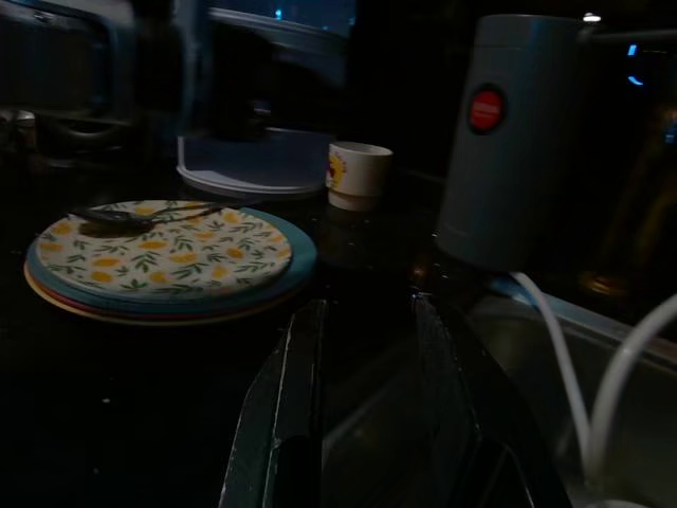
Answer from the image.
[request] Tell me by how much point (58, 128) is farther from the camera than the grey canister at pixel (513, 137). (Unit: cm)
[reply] 18.0
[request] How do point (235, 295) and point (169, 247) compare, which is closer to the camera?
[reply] point (235, 295)
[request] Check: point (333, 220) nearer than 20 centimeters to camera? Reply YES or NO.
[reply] NO
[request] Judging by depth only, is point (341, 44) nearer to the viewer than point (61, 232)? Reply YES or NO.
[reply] NO
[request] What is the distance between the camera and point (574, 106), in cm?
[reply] 37.3
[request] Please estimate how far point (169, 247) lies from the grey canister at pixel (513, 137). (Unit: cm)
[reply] 31.9
